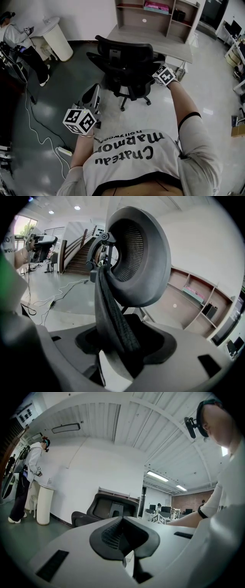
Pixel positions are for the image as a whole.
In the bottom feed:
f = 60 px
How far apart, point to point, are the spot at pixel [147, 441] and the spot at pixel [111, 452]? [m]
approx 1.114 m
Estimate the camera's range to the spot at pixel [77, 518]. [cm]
Depth: 25.2 cm.
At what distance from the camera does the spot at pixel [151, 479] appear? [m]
Its depth is about 3.220 m.
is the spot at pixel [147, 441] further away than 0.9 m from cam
Yep
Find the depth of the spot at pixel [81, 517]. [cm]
The camera is 25.6 cm from the spot at pixel [81, 517].
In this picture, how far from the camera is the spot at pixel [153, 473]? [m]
I'd estimate 2.060 m.
